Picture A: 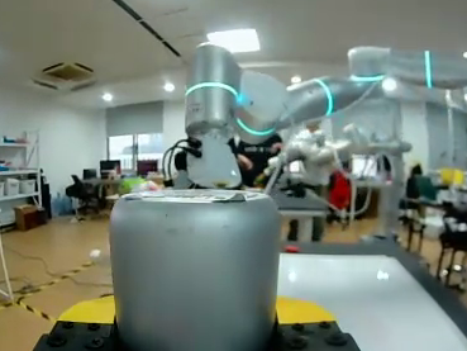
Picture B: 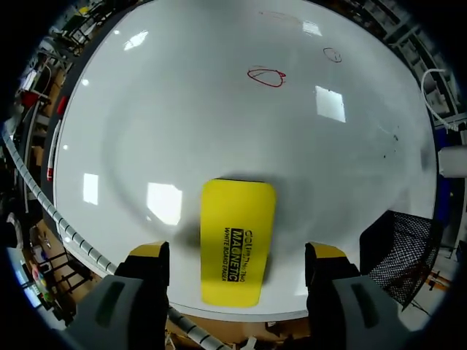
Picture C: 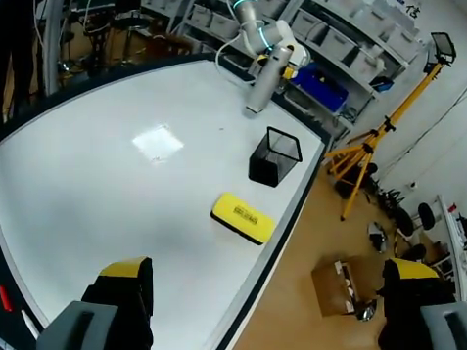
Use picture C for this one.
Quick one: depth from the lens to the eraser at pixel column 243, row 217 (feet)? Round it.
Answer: ~1 ft
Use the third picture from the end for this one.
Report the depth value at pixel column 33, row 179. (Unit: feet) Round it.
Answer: ~13 ft
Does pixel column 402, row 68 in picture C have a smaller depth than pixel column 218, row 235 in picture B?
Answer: No
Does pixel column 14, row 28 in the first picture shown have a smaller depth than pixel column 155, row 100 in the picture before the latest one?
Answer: No
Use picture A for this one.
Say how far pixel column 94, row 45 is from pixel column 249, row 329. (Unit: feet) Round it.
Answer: ~12 ft
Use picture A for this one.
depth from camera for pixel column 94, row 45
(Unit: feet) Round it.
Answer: ~9 ft
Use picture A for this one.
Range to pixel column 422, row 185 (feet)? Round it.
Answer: ~7 ft
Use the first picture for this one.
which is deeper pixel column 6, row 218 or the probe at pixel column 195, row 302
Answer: Pixel column 6, row 218
